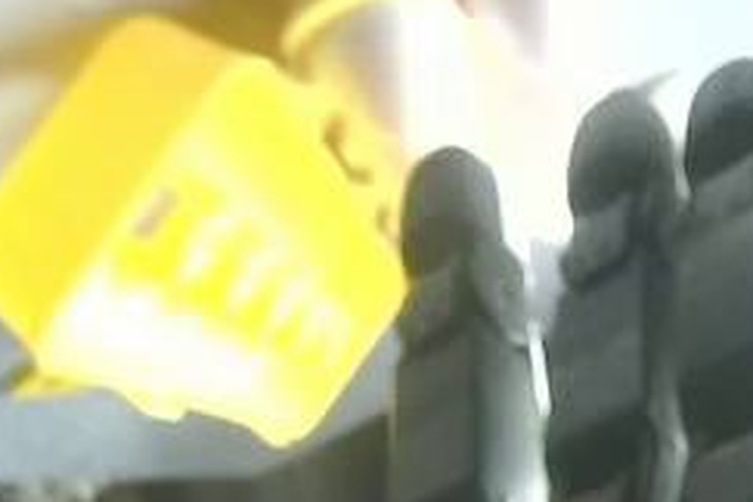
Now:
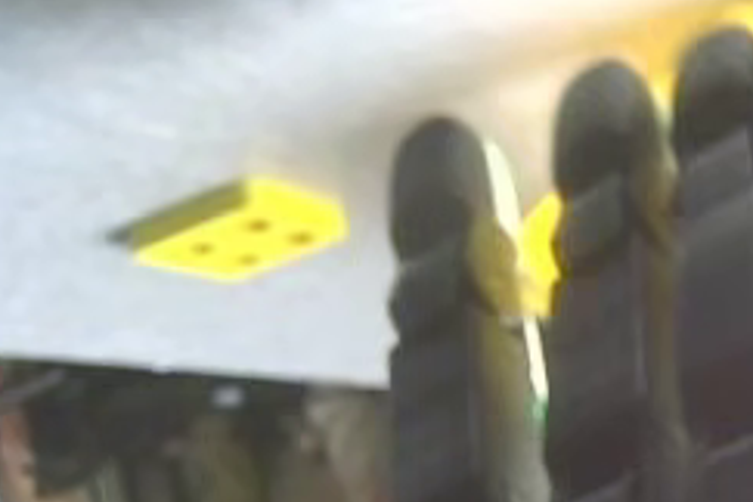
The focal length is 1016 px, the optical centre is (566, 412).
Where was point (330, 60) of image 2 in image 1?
out of view
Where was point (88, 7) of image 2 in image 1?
out of view
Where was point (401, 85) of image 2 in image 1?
out of view
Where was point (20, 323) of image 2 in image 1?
out of view
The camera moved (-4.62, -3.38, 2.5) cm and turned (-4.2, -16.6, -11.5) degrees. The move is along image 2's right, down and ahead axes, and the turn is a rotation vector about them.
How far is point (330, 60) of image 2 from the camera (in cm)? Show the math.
In image 1: out of view, so can't triangulate
Depth by eye ≈ 20.4 cm
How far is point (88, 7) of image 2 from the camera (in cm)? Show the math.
In image 1: out of view, so can't triangulate
Depth by eye ≈ 16.8 cm
